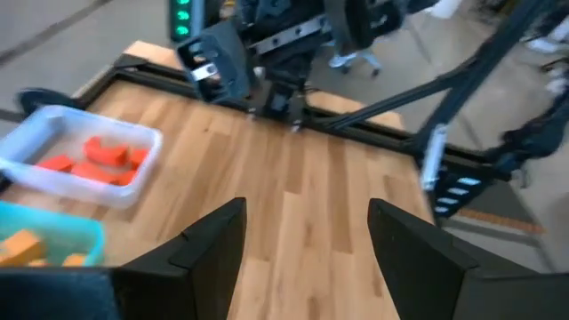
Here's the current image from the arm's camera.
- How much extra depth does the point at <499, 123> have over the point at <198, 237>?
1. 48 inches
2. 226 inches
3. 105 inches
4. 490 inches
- 3
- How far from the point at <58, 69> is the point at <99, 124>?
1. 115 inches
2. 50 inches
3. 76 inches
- 3
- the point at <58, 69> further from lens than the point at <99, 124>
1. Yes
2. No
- 1
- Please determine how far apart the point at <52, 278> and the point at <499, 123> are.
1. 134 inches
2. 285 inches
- 1
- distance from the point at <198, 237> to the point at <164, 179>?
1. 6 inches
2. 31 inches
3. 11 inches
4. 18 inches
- 4
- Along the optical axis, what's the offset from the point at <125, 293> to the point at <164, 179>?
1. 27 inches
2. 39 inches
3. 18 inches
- 3
